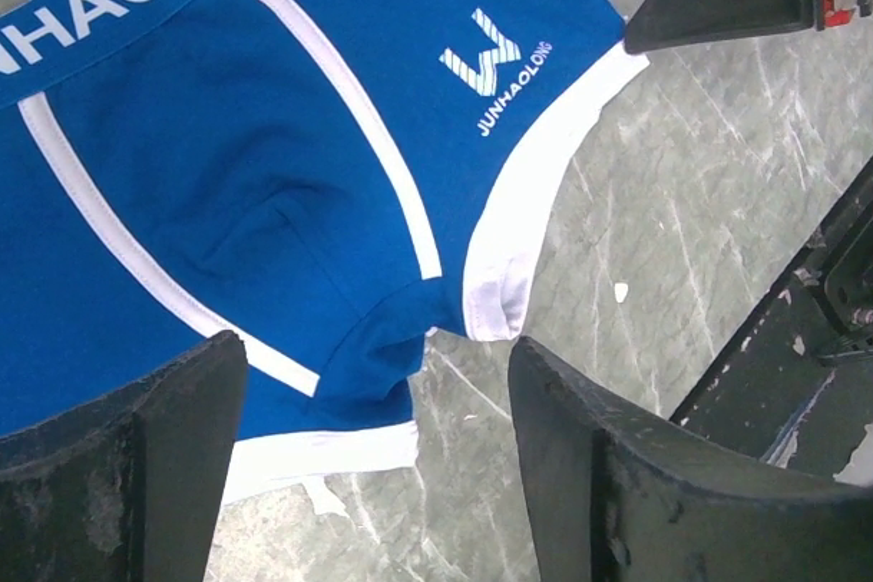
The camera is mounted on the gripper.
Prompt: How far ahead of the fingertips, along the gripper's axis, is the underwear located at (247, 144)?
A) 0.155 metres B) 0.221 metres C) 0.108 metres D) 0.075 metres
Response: C

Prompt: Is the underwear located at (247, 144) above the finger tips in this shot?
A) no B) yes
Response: B

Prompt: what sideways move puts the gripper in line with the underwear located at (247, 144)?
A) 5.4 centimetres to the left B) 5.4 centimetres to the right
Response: A

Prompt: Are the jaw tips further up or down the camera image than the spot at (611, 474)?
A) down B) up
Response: B

